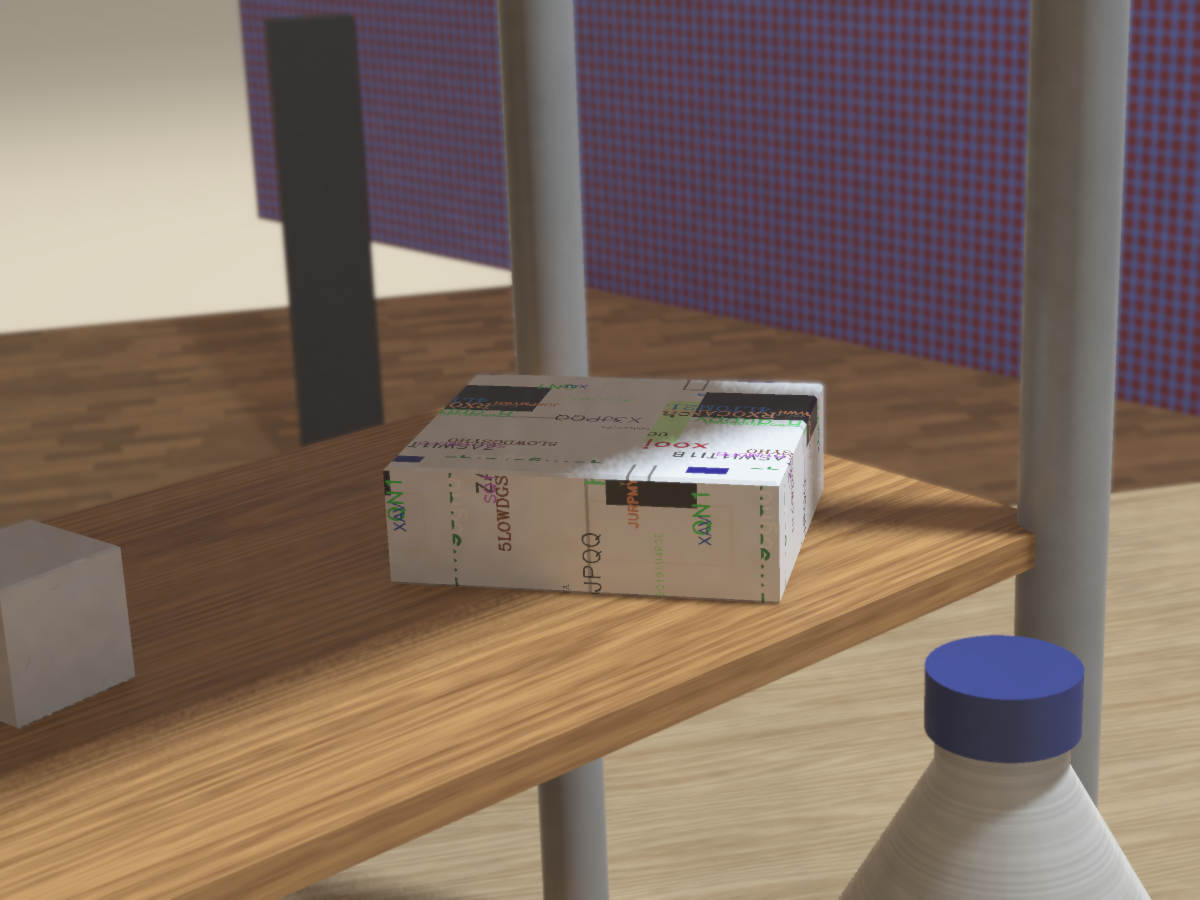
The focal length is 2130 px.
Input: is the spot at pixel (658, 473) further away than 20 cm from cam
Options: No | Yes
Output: Yes
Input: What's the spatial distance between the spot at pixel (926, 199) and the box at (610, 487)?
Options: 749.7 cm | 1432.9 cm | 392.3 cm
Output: 392.3 cm
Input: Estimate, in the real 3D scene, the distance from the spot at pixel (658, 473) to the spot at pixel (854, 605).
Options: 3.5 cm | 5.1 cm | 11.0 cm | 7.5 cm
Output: 5.1 cm
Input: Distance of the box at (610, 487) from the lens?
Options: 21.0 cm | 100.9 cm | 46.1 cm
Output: 46.1 cm
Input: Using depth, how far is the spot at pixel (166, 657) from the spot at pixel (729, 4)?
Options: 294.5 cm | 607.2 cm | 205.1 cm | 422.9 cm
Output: 422.9 cm
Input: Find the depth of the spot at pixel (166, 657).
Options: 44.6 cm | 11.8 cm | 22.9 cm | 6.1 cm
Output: 44.6 cm
